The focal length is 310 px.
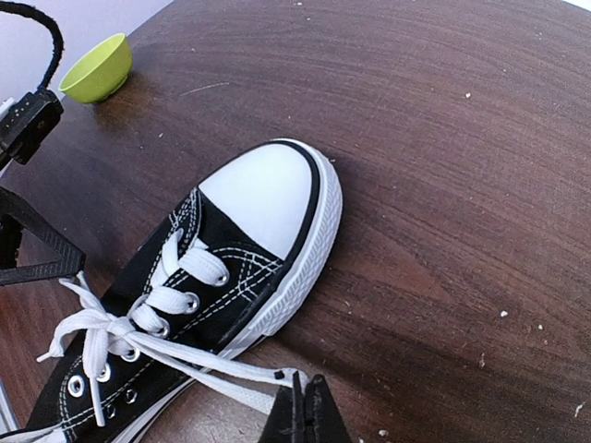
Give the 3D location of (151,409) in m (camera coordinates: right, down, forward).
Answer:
(-0.071, 0.091, 0.120)

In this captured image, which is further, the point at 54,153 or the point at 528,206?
the point at 54,153

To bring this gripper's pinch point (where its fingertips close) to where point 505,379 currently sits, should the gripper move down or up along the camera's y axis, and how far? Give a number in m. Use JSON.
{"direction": "down", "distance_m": 0.018}

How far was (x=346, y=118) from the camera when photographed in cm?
20.5

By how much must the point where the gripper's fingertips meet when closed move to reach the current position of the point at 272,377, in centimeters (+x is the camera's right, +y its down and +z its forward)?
(-1.2, 0.6, 1.9)

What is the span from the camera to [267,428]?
0.062 meters

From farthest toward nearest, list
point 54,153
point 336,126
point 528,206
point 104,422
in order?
1. point 54,153
2. point 336,126
3. point 528,206
4. point 104,422

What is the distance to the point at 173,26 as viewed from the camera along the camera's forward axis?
0.405 metres

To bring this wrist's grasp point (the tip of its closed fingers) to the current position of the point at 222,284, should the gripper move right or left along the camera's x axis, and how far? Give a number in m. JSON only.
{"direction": "left", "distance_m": 0.033}

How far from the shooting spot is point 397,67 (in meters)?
0.220

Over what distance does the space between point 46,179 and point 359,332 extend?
383mm

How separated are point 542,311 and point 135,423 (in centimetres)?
20.6

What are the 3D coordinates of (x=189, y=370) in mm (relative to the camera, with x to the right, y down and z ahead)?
(-44, 60, 109)

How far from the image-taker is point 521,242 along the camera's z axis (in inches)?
5.34

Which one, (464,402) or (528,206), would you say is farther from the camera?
(528,206)

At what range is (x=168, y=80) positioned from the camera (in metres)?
0.303

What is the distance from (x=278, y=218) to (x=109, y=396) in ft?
0.351

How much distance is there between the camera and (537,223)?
137mm

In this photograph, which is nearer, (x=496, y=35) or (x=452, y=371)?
(x=452, y=371)

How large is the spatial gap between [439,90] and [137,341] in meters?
0.235

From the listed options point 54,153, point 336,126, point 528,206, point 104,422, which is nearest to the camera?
point 104,422

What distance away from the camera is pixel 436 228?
0.500ft

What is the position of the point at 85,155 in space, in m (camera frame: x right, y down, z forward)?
(-0.235, -0.070, 0.283)

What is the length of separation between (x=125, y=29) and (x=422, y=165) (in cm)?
65.9

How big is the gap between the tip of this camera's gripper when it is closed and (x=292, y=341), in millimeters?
53

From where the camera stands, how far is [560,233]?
13.0 cm

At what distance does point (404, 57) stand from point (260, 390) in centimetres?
25.6
